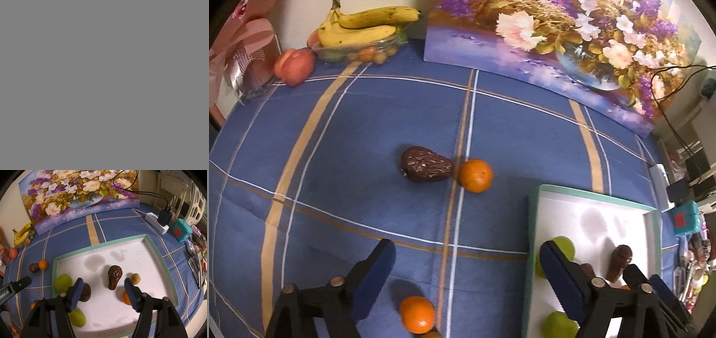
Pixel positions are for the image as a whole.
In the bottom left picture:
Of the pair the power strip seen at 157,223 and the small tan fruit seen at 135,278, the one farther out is the power strip.
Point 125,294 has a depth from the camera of 14.3 cm.
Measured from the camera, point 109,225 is 27.4 cm away.
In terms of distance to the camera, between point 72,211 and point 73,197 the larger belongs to point 72,211.
